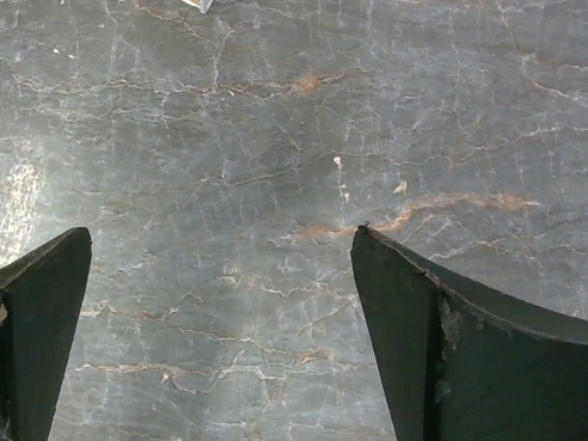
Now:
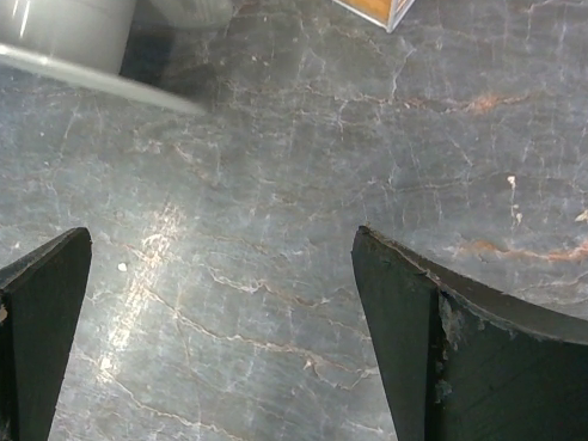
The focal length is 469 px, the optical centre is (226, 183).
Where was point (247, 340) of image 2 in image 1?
[98, 366]
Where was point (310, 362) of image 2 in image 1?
[166, 375]
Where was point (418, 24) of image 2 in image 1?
[233, 1]
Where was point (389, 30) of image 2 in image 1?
[202, 10]
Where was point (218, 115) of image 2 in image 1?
[22, 122]
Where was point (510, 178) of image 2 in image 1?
[336, 159]
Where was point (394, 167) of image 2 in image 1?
[226, 161]
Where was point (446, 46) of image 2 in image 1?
[263, 25]
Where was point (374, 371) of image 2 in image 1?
[231, 369]
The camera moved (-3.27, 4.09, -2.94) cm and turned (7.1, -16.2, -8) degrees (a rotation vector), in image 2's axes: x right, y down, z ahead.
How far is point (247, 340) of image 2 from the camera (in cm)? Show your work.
Same point in image 1: (98, 366)
Lens distortion: small
Corrected for the turn = (98, 366) rotated by (-7.1, 16.2, 8) degrees = (202, 416)
Parallax in y = 416 − 340 = 76 px
Pixels from centre = 416 − 183 = 233 px
Depth = (focal length × move down − pixels from centre × move ahead) ÷ parallax = (469 × 4.09 − 233 × (-2.94)) ÷ 76 = (1918.21 − (-685.02)) ÷ 76 = 2603.23 ÷ 76 = 34.3 cm
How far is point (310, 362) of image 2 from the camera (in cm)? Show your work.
Same point in image 1: (166, 375)
Lens distortion: small
Corrected for the turn = (166, 375) rotated by (-7.1, 16.2, 8) degrees = (268, 444)
Parallax in y = 444 − 362 = 82 px
Pixels from centre = 444 − 183 = 261 px
Depth = (focal length × move down − pixels from centre × move ahead) ÷ parallax = (469 × 4.09 − 261 × (-2.94)) ÷ 82 = (1918.21 − (-767.34)) ÷ 82 = 2685.55 ÷ 82 = 32.8 cm
